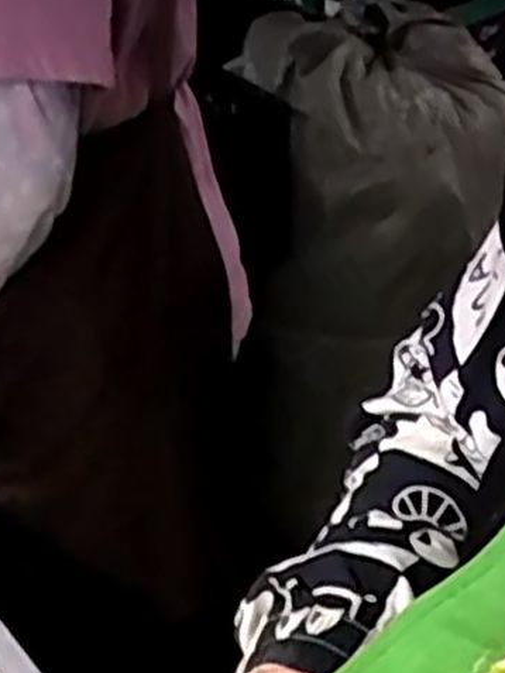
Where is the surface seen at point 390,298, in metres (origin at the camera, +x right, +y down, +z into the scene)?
(0.181, -0.050, 1.248)

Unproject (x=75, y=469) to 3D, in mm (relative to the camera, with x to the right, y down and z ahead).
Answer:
(-136, 103, 771)

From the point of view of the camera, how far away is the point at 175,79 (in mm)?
671

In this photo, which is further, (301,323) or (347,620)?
(301,323)

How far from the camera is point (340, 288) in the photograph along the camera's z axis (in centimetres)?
121.5

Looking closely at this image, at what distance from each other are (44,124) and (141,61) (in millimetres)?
143

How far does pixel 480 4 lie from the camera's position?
4.530ft

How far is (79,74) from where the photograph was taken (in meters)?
0.52

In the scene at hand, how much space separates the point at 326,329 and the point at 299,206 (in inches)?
6.83

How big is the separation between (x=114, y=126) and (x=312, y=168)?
56.5 cm

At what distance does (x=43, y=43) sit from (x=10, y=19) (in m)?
0.02

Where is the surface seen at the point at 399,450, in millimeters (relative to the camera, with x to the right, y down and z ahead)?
(60, 46, 389)

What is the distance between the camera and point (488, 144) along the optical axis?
48.25 inches

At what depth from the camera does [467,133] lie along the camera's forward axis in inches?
47.15

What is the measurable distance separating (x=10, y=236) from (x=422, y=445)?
0.931 feet

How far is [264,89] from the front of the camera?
1180 millimetres

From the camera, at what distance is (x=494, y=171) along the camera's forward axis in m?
1.24

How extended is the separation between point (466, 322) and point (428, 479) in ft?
0.21

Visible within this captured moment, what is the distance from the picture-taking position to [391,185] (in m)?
1.18
